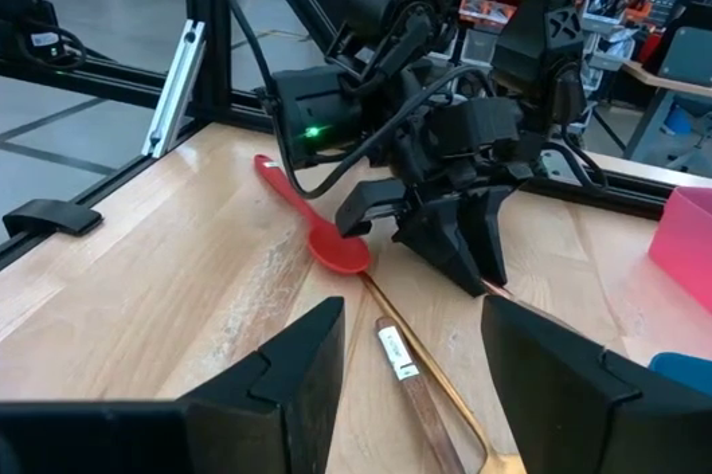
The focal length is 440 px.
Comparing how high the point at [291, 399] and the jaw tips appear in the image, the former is lower.
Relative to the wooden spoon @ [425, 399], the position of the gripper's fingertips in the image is higher.
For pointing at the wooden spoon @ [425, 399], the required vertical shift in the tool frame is down.
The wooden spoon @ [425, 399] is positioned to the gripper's right.
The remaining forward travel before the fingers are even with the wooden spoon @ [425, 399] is 10.4 centimetres.
